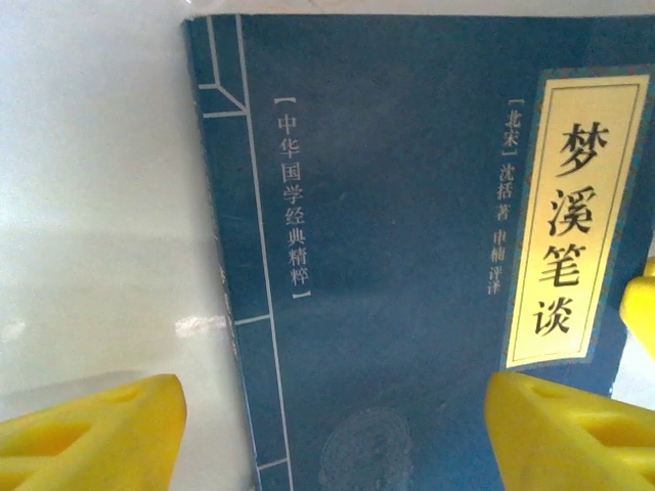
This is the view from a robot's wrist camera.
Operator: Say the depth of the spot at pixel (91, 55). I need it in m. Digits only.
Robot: 0.078
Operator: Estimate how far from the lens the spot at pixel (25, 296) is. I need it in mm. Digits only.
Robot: 86
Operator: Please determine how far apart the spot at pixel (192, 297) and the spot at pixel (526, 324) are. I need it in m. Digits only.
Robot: 0.105
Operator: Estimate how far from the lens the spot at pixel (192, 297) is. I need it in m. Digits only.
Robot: 0.101
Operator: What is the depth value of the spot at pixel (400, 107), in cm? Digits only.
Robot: 9.5
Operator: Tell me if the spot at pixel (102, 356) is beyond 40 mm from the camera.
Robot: Yep.
